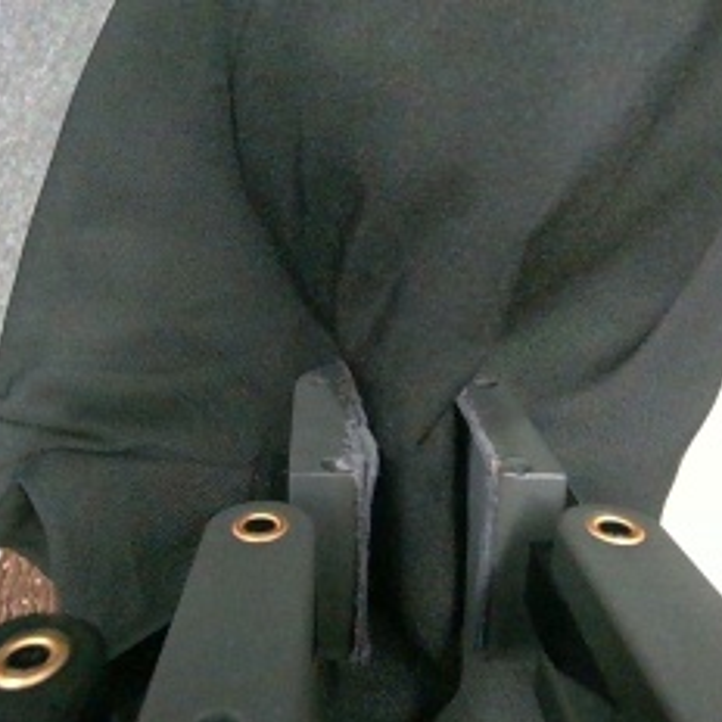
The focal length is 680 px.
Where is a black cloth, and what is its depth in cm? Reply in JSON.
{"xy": [434, 191], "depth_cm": 9.2}
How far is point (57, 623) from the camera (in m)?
0.06
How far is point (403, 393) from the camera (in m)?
0.10
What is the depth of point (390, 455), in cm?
9.2
